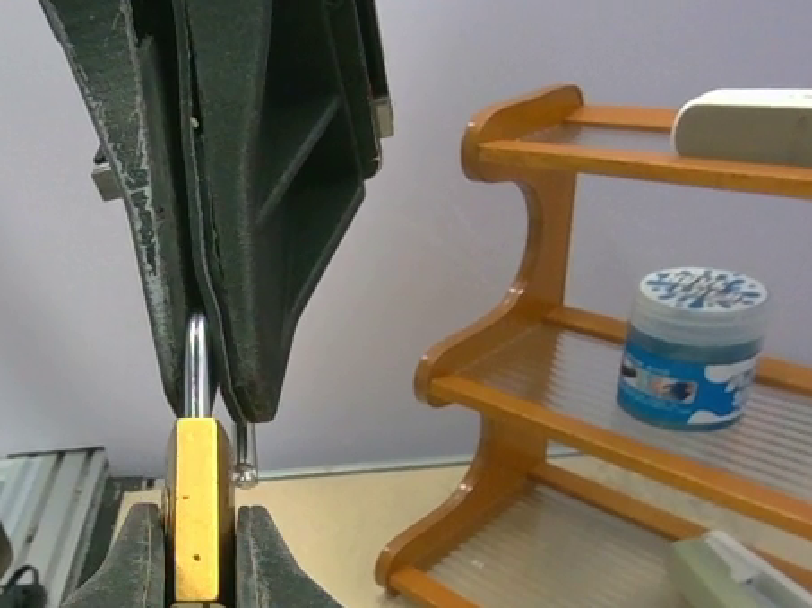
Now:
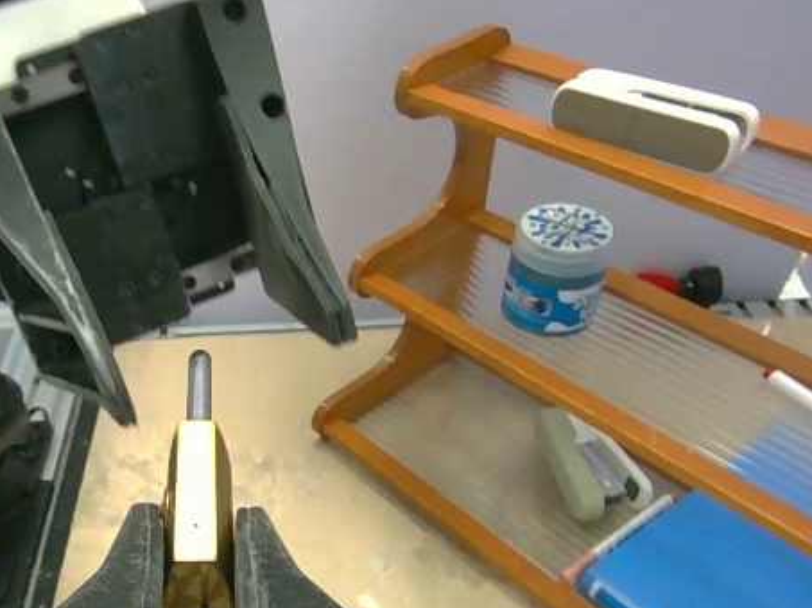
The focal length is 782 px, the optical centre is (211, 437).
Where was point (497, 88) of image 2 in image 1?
[584, 142]
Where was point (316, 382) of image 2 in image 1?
[374, 528]
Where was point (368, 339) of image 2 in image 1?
[431, 477]
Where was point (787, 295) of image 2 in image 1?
out of view
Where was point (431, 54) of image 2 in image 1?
[498, 107]
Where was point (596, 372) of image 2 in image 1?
[772, 470]
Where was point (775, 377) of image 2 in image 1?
out of view
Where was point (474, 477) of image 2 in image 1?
out of view
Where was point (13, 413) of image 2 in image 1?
out of view
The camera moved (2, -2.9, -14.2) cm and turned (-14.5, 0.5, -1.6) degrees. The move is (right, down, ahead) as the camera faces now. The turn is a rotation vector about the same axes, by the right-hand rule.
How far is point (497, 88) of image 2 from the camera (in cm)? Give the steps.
Match in image 1: (584, 142)
Lens distortion: small
Corrected for the turn = (584, 142) rotated by (14.5, -0.5, 1.6) degrees = (640, -99)
Shift in y = -99 - 88 = -187 px
Pixels from centre = -99 - 437 = -536 px
Depth = (focal length · move down - pixels from centre · move ahead) / shift = (782 · (-2.9) - (-536) · (-14.2)) / (-187) = (-2267.8 - 7611.2) / (-187) = -9879 / (-187) = 52.8 cm
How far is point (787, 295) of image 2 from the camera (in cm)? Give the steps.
Match in image 1: out of view, so can't triangulate
Estimated depth ≈ 79.8 cm
